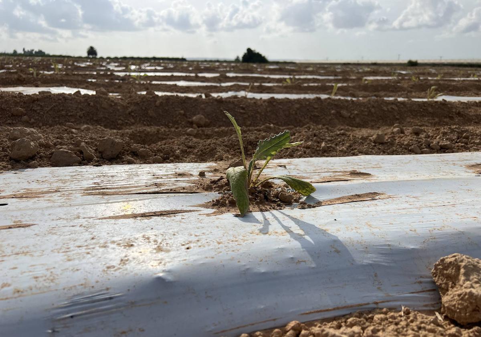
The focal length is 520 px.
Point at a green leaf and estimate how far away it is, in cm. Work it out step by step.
Position in the image: (294, 184)
Edge pixels: (259, 181), (315, 189)
Span in pixels = √((315 − 259)² + (189 − 181)²) = 57 px
Real span ≈ 8.4 cm
Distance = focal length × real span ÷ span in pixels = 520 × 8.4 ÷ 57 = 76.6 cm
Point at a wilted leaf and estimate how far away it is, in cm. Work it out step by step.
Position in the image: (239, 187)
Edge pixels: (235, 167), (244, 214)
Span in pixels = √((244 − 235)² + (214 − 167)²) = 48 px
Real span ≈ 6.7 cm
Distance = focal length × real span ÷ span in pixels = 520 × 6.7 ÷ 48 = 72.6 cm
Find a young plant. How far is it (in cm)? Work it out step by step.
Position in the image: (267, 155)
Edge pixels: (232, 194), (302, 142)
Span in pixels = √((302 − 232)² + (194 − 142)²) = 87 px
Real span ≈ 13.2 cm
Distance = focal length × real span ÷ span in pixels = 520 × 13.2 ÷ 87 = 78.9 cm
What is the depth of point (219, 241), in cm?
64.9
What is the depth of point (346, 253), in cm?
63.9
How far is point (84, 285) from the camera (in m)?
0.573
